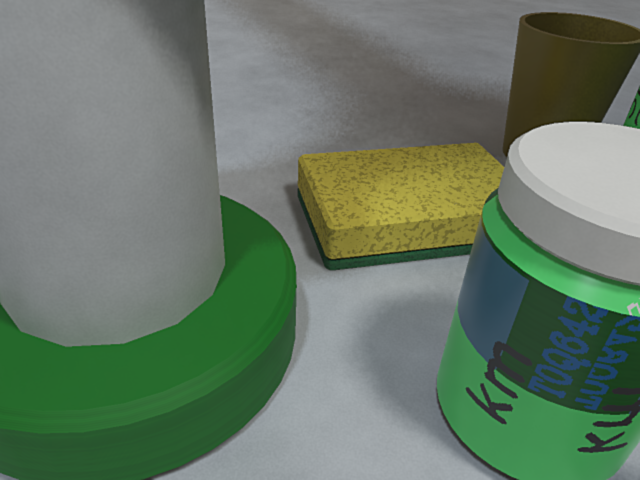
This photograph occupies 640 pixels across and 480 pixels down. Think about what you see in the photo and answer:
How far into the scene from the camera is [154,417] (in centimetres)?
14.1

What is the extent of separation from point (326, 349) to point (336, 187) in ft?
0.277

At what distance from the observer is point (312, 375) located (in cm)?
19.3

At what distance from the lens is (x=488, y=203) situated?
0.147m

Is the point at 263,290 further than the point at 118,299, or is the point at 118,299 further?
the point at 263,290

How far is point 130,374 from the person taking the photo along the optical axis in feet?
0.480

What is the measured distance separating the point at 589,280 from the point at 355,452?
0.093 metres

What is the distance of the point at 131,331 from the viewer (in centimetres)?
15.4

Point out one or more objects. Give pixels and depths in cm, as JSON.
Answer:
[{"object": "cup", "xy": [567, 70], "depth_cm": 28.8}]

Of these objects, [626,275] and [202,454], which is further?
[202,454]

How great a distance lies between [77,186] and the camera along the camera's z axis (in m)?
0.123

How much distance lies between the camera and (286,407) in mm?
181

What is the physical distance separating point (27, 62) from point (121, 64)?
0.059 ft

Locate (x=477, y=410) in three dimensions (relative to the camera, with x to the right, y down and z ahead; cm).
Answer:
(4.7, 5.1, 15.6)

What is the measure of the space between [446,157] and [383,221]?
0.076m

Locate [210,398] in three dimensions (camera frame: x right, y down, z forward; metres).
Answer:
(-0.031, 0.045, 0.149)

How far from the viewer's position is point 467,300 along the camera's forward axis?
0.499 feet

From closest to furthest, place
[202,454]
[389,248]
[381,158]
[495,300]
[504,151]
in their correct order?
[495,300] < [202,454] < [389,248] < [381,158] < [504,151]
